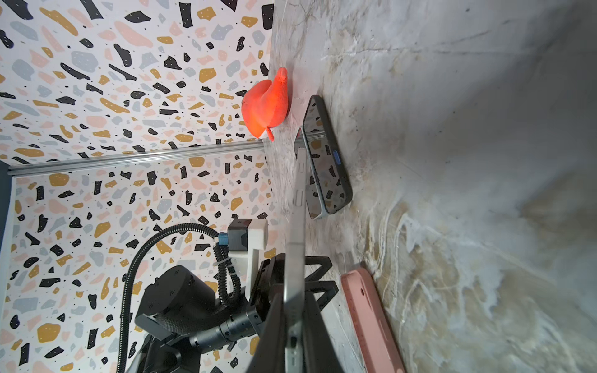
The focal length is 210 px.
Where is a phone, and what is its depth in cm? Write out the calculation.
Pixel: (328, 184)
Endpoints: (307, 108), (333, 213)
Size in the image = sqrt((333 - 307)**2 + (213 - 108)**2) = 108 px
Physical size ~ 14.8 cm
Distance from the camera = focal length * physical size / size in the image = 210 * 14.8 / 108 = 28.8 cm
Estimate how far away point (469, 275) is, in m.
0.12
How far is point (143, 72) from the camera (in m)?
0.58
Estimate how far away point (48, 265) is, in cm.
73.1
